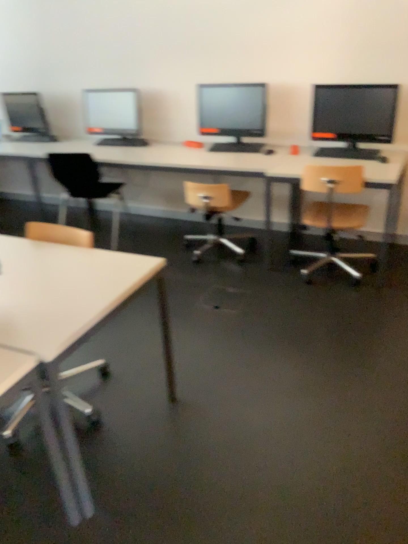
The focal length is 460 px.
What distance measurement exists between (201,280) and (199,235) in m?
0.75

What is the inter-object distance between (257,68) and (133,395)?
2730mm

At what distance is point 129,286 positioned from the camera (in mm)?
1729

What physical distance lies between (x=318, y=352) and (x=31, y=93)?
3733 mm

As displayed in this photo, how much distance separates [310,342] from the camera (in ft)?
8.38

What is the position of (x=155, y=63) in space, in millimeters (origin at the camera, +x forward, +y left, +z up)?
(3959, 414, 1746)

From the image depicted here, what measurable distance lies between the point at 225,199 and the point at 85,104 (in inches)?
69.4

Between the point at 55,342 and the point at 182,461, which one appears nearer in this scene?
the point at 55,342

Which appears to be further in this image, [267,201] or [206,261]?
[267,201]

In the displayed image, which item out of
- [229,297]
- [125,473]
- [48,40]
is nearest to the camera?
[125,473]

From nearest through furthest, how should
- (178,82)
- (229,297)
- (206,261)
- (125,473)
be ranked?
(125,473), (229,297), (206,261), (178,82)

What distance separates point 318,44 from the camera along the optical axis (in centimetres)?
335

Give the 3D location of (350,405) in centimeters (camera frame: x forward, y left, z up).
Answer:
(209, -67, -64)

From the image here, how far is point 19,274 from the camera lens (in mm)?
1798

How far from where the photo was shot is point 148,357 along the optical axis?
2.50 meters

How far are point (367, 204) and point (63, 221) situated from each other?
2939mm

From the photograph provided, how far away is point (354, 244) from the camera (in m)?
3.68

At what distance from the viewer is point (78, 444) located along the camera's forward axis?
6.41ft

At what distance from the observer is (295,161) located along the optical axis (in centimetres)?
310

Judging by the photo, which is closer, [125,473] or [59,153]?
[125,473]

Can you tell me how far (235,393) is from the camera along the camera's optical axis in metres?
2.20

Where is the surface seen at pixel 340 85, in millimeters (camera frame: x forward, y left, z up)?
(3297, -984, 1302)

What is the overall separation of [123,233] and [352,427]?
2.78 m
